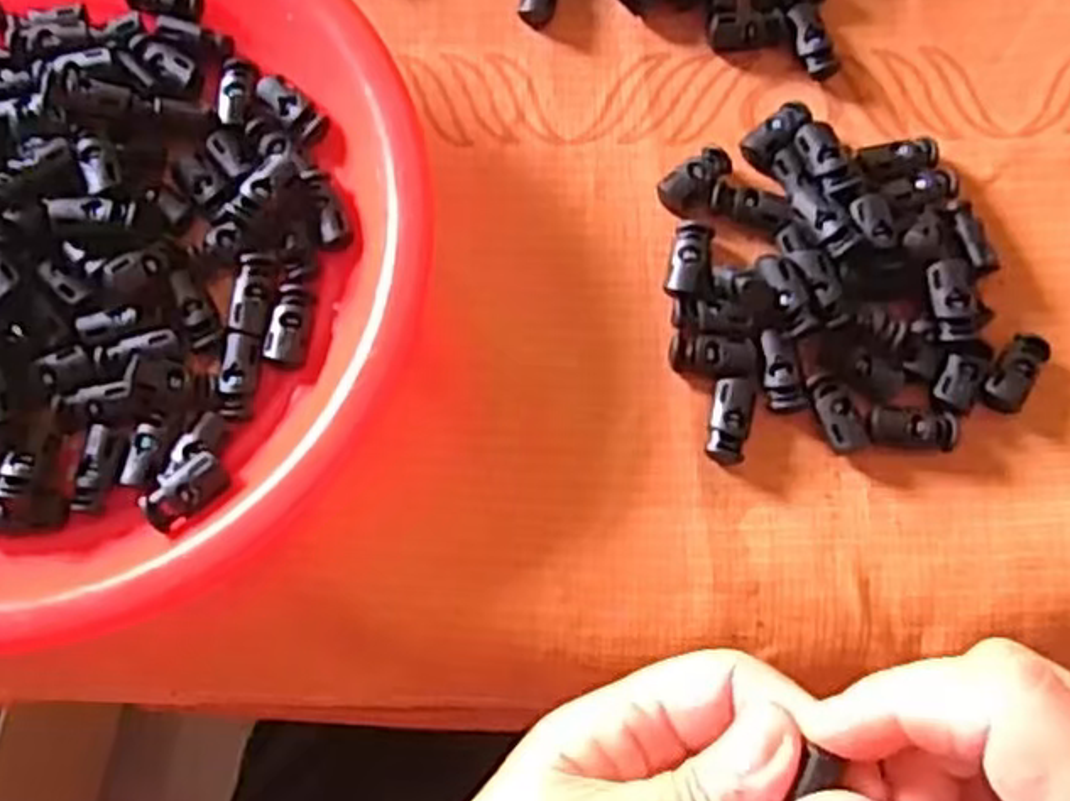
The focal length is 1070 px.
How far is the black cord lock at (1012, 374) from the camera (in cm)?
35.5
